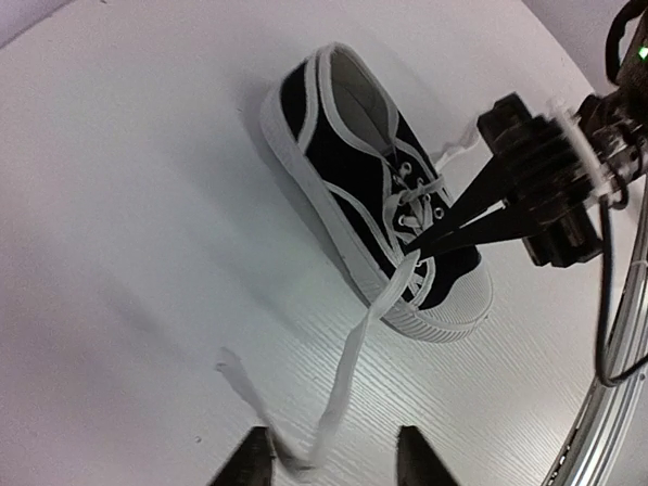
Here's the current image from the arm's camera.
end effector tip to the black sneaker @ (x=369, y=207) distance ... 17.1 centimeters.
the toe eyelets @ (x=401, y=220) side-to-side offset from the gripper axis ... 4.4 centimeters right.
forward gap from the fingertips along the approach axis to the toe eyelets @ (x=401, y=220) ... 17.6 centimeters.
